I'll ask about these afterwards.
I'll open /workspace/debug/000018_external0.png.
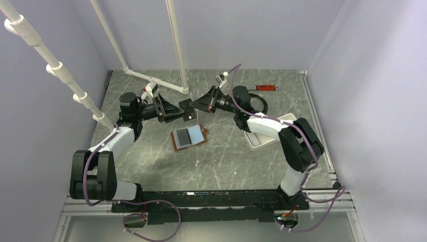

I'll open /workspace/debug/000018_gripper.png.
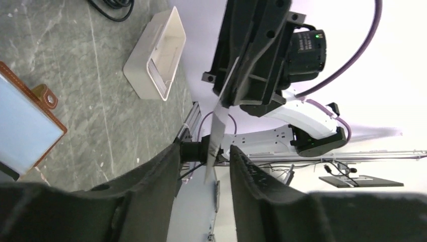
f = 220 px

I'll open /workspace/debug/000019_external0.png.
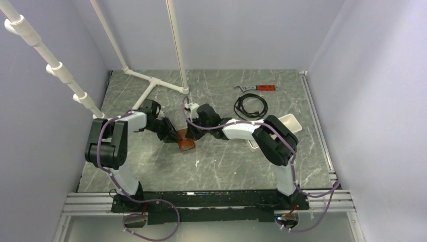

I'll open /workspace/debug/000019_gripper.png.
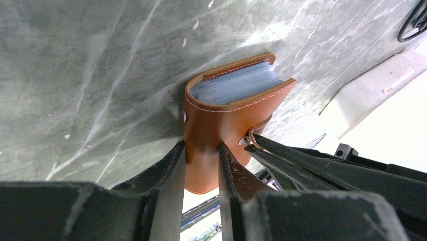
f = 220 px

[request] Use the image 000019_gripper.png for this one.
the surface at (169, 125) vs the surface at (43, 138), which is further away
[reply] The surface at (169, 125)
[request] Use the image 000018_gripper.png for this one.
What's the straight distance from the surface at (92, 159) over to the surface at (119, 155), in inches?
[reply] 2.7 inches
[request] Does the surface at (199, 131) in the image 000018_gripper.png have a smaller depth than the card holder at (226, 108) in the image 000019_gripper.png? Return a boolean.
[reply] False
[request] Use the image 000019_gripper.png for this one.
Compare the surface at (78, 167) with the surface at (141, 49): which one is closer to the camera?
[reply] The surface at (141, 49)
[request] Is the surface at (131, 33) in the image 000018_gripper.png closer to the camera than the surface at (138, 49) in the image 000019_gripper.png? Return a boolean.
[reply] False
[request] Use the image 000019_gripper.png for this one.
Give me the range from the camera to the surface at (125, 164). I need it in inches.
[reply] 5.6 inches
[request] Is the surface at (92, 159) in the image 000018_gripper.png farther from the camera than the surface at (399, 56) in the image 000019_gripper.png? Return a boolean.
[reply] False
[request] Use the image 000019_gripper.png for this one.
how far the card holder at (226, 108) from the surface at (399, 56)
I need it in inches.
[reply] 19.1 inches
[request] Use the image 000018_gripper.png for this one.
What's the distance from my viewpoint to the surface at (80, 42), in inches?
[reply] 13.1 inches
